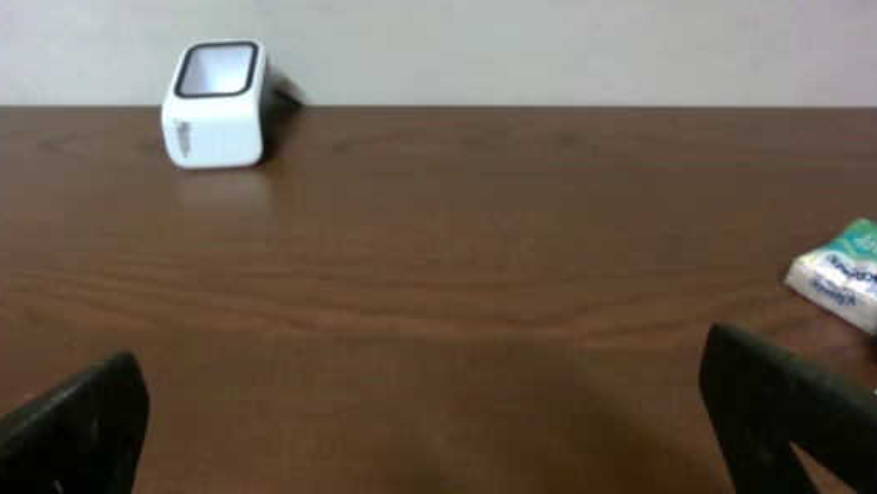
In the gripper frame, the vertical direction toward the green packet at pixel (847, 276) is down.
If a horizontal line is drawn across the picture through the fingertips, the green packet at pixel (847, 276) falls above it.
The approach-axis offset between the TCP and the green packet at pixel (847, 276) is 20 cm.
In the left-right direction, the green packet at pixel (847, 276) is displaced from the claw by 25 cm right.
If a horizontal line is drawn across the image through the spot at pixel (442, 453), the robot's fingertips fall above it.
